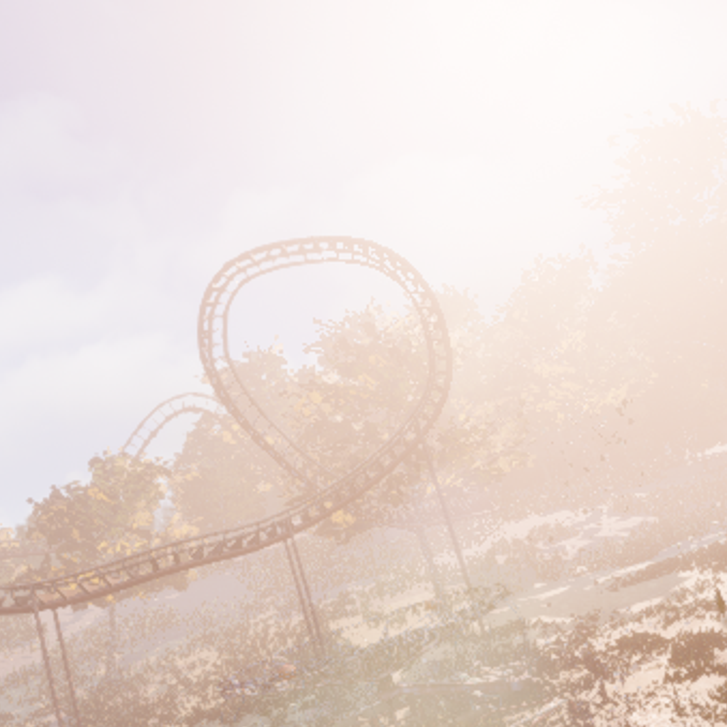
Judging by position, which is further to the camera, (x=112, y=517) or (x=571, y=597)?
(x=112, y=517)

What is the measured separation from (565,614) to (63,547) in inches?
1426

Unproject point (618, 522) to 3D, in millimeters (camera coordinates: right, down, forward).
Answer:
(22981, 14307, 57523)

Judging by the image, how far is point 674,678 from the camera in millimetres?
18093

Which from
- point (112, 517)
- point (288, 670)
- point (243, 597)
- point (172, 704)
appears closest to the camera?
point (288, 670)

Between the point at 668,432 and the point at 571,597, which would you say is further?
the point at 668,432

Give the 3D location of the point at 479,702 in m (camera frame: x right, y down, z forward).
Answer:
(3.28, 9.48, 18.03)

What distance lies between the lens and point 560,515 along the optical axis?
6720 centimetres

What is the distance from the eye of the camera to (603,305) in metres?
75.9

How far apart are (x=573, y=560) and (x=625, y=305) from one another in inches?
1399

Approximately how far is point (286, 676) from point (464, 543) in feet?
169

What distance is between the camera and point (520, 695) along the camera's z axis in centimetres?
2311

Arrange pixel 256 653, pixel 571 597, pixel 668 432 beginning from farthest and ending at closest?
pixel 668 432, pixel 256 653, pixel 571 597

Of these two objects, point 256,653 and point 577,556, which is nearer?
point 256,653

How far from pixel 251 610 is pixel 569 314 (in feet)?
143

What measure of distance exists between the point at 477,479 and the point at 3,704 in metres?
37.8

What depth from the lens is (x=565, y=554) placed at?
4917 cm

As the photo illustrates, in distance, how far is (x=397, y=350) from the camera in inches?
1759

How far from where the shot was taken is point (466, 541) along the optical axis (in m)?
64.3

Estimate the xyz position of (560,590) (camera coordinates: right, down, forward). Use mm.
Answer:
(12900, 14809, 41791)

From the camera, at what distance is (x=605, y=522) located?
58.8 m

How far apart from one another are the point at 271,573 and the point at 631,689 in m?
56.9

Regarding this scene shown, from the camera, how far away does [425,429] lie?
3507cm
